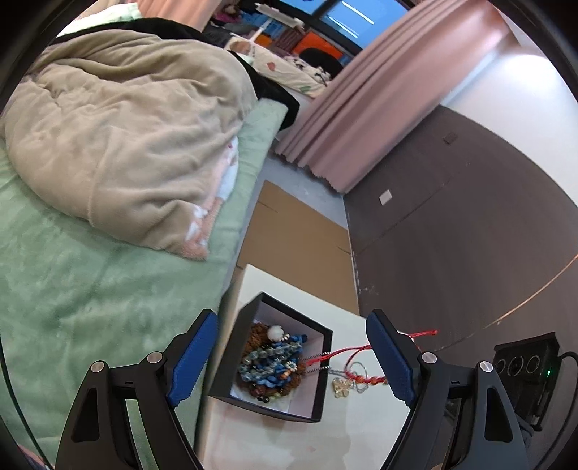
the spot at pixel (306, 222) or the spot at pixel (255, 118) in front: The spot at pixel (255, 118).
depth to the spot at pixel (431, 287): 0.81 metres.
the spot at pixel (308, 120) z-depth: 1.30 metres.
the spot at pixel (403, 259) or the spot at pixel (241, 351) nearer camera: The spot at pixel (241, 351).
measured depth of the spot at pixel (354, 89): 1.10 metres.
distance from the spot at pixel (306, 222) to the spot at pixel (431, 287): 0.78 metres.
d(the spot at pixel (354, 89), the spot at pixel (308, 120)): 0.38 metres.
